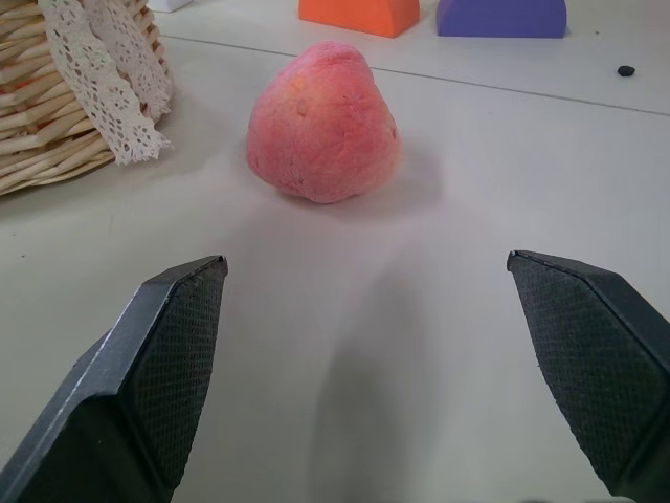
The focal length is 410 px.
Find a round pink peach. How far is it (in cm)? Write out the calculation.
Location: (325, 138)
Opposite edges: (248, 162), (382, 99)
Apparent size = √((382 − 248)² + (162 − 99)²) = 148 px
True size ≈ 6.3 cm
Distance from the camera = focal length × true size ÷ apparent size = 410 × 6.3 ÷ 148 = 17.5 cm
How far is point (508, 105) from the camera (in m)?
0.254
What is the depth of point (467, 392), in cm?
12.7
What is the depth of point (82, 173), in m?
0.227
